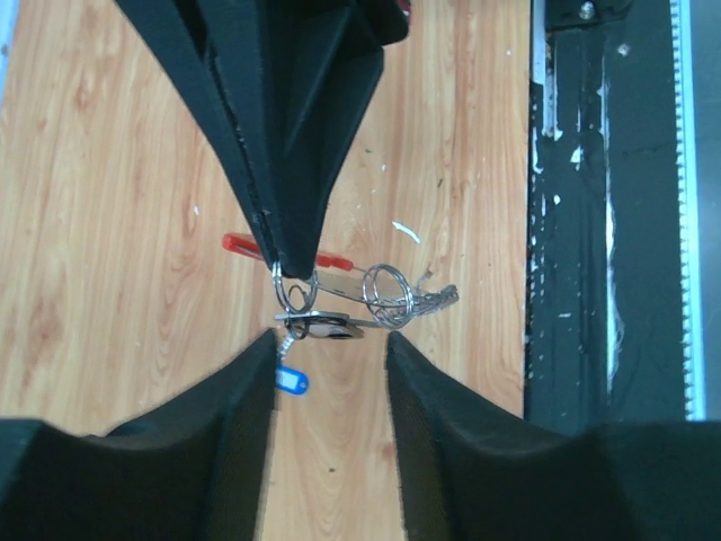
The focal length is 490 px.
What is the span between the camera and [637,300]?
419 millimetres

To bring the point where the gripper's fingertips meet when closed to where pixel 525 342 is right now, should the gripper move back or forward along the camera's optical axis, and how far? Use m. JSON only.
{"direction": "forward", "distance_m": 0.293}

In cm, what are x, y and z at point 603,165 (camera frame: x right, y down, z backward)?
(21.6, -9.4, -44.6)

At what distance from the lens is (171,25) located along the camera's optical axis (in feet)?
0.389

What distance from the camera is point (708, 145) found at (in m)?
0.427

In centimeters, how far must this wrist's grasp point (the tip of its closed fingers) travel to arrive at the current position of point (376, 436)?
33.6

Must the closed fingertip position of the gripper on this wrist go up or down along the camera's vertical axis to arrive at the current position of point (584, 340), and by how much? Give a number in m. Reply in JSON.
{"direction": "down", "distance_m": 0.040}

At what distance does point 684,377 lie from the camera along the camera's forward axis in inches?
15.78

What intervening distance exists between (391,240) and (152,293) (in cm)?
28.0

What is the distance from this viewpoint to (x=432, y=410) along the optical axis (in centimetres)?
8.3

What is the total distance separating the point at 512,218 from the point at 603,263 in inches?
3.39

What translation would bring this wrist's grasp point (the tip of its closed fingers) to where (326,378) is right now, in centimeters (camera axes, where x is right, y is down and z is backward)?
(-2.5, 8.6, -32.8)

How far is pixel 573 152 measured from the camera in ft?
1.492

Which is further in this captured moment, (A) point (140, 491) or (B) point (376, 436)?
(B) point (376, 436)

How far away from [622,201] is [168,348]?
474 mm

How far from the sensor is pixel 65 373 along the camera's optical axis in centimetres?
55.5

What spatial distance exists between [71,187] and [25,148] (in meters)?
0.112

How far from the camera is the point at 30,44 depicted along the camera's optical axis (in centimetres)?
66.7

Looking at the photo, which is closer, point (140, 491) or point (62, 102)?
point (140, 491)

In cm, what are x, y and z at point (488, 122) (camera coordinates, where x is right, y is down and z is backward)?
(12.3, -14.3, -48.0)

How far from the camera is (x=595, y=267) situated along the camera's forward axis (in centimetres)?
43.3

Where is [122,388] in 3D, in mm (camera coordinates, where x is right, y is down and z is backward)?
(-270, 133, -532)

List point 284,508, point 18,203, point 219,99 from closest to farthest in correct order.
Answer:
1. point 219,99
2. point 284,508
3. point 18,203

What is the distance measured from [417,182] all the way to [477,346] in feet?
0.554

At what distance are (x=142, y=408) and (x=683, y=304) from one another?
1.745 ft

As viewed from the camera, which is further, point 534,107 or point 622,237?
point 534,107

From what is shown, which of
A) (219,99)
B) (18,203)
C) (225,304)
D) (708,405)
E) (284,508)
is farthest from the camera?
(18,203)
